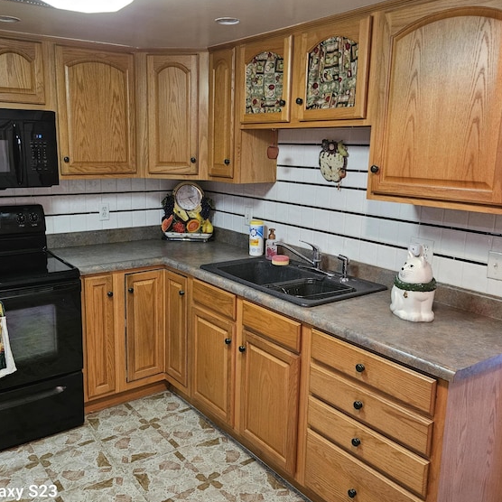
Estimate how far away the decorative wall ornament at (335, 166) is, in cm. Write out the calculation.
Edge pixels: (335, 140), (330, 183)
Actual span ≈ 21.8 cm
Apparent span = √((335 - 330)² + (183 - 140)²) = 43 px
Focal length ≈ 520 px
Distance from the camera = focal length × actual span / apparent span = 520 × 21.8 / 43 = 263.6 cm
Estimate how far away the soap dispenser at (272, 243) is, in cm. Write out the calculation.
Edge pixels: (271, 227), (271, 259)
Actual span ≈ 18.4 cm
Apparent span = 259 - 227 = 32 px
Distance from the camera = focal length × actual span / apparent span = 520 × 18.4 / 32 = 299.0 cm
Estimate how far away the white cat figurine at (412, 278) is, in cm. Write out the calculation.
Edge pixels: (416, 244), (411, 322)
Actual span ≈ 29.4 cm
Apparent span = √((416 - 411)² + (322 - 244)²) = 78 px
Distance from the camera = focal length × actual span / apparent span = 520 × 29.4 / 78 = 196.0 cm
